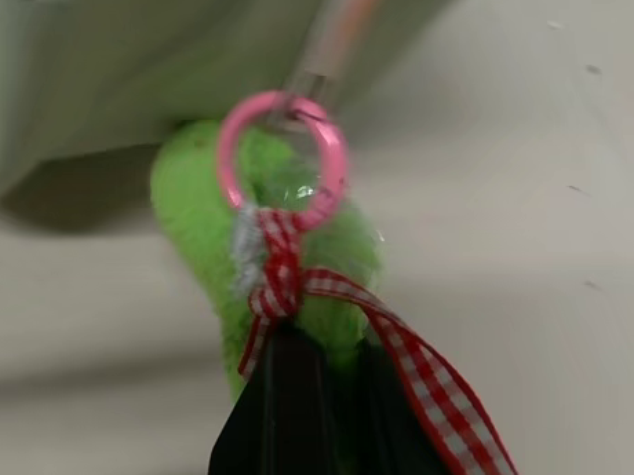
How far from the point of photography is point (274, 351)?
76 millimetres

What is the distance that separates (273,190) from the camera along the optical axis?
9.9cm

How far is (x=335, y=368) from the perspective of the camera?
8.0cm

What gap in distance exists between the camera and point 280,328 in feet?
0.271

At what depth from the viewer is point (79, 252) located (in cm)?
12.9

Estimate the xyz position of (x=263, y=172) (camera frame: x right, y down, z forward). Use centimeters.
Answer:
(-1.0, -1.2, 10.1)

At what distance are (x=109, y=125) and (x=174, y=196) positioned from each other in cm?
2.2

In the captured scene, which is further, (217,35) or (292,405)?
(217,35)

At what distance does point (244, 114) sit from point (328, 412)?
0.059 meters

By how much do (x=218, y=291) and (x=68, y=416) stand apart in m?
0.054

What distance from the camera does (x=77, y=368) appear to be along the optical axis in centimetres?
11.9

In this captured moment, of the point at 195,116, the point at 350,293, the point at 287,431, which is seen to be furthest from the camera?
the point at 195,116

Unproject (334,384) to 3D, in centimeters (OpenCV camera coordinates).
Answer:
(0.2, 2.2, 7.9)

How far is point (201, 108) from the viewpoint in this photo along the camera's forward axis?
4.53 inches

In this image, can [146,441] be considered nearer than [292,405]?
No

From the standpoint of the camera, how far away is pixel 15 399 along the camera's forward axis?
112 mm

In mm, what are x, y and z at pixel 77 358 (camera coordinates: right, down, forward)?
(-55, 28, 120)

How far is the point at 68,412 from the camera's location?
11.5cm

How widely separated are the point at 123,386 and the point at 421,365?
76 millimetres

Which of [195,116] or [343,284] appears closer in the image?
[343,284]

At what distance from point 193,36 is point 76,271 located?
0.215 ft

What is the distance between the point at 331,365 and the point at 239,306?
0.019 metres

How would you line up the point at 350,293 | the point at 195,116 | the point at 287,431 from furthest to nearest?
the point at 195,116, the point at 350,293, the point at 287,431
